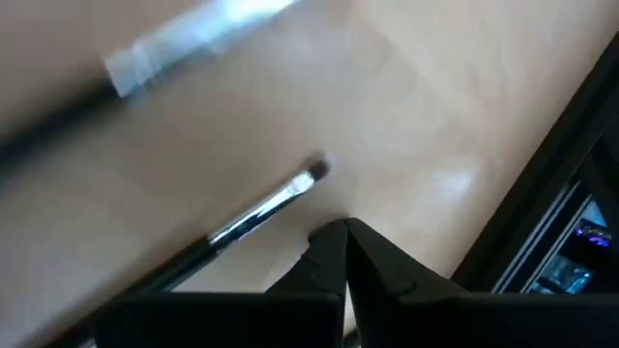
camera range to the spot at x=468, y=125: 12.9 cm
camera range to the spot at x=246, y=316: 3.5 cm
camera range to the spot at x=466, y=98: 12.2 cm
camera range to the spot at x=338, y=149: 9.9 cm
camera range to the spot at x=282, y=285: 6.1 cm
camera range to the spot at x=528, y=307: 3.4 cm
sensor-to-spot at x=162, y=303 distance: 3.5 cm
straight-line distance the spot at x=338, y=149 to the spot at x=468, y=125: 6.6 cm
